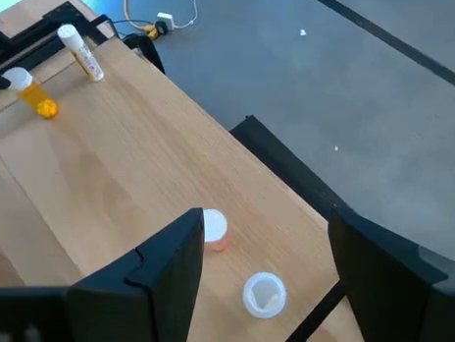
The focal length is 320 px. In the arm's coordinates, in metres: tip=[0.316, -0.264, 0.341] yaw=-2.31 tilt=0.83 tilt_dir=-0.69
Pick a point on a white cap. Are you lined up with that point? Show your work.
White cap: pixel (265, 294)
Going straight down, the gripper lands at: (265, 277)
Error right in the picture: about -0.001 m
Error up in the picture: about -0.011 m
Picture right, in the arm's axes = (cos(yaw), sin(yaw)) = (cos(-2.31), sin(-2.31)) = (-0.674, -0.739)
Picture up, in the arm's axes = (-sin(yaw), cos(yaw)) = (0.739, -0.674)
Move = error right * picture right + error up * picture up = -0.001 * (-0.674, -0.739) + (-0.011) * (0.739, -0.674) = (-0.007, 0.008) m
Target = tip + move = (0.316, -0.264) + (-0.007, 0.008) = (0.309, -0.256) m
Distance to move = sqrt((-0.007)^2 + 0.008^2) = 0.011 m
Lined up (within 0.02 m)? 0.011 < 0.02, so yes
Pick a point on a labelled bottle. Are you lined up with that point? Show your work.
Labelled bottle: pixel (71, 37)
Going straight down, the gripper lands at: (265, 277)
Error right in the picture: about -0.196 m
Error up in the picture: about 0.234 m
Picture right, in the arm's axes = (cos(yaw), sin(yaw)) = (cos(-2.31), sin(-2.31)) = (-0.674, -0.739)
Picture up, in the arm's axes = (-sin(yaw), cos(yaw)) = (0.739, -0.674)
Move = error right * picture right + error up * picture up = -0.196 * (-0.674, -0.739) + 0.234 * (0.739, -0.674) = (0.305, -0.013) m
Target = tip + move = (0.316, -0.264) + (0.305, -0.013) = (0.621, -0.277) m
Distance to move = sqrt(0.305^2 + (-0.013)^2) = 0.305 m
Lined up (within 0.02 m)? 0.305 >= 0.02, so no
